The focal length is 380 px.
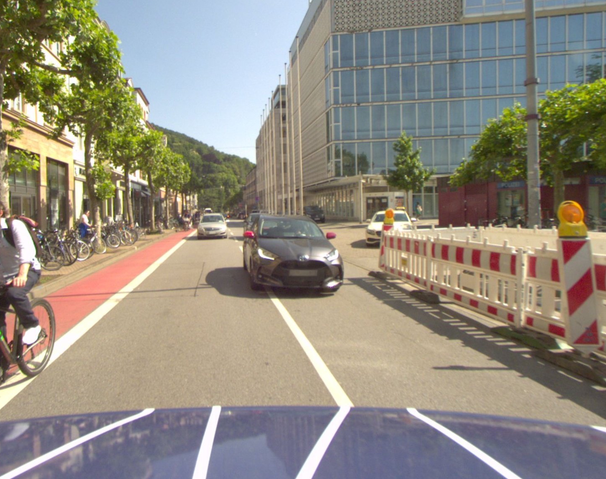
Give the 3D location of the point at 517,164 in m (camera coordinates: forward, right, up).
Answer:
(20.23, 9.51, 3.56)

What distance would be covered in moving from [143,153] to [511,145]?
1700 cm

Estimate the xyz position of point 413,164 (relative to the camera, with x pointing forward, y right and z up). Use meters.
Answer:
(30.91, 7.78, 5.67)

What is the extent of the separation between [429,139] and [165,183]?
30.0 m

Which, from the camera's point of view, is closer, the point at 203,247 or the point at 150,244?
the point at 203,247

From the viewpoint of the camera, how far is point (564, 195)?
17.8m

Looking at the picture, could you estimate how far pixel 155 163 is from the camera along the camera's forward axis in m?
19.1

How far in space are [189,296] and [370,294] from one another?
3739 millimetres

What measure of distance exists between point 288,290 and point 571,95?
14.6 meters

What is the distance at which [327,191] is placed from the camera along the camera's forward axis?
52.1 m

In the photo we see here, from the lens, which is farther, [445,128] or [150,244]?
[445,128]

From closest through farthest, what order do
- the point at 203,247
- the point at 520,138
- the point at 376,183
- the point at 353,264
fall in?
the point at 353,264
the point at 520,138
the point at 203,247
the point at 376,183

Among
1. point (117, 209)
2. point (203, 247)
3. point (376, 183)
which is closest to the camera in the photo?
point (203, 247)

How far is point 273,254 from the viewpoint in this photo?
774 centimetres

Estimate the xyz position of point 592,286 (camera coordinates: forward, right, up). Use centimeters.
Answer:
(450, 270, -44)

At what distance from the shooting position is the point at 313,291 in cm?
842

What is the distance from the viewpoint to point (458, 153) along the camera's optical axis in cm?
4693

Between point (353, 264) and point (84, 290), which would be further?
point (353, 264)

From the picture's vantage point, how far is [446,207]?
27974 mm

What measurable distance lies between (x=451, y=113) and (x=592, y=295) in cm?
4574

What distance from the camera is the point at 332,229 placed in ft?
101

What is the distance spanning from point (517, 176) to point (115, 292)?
1944 centimetres

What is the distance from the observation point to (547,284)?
16.7 feet
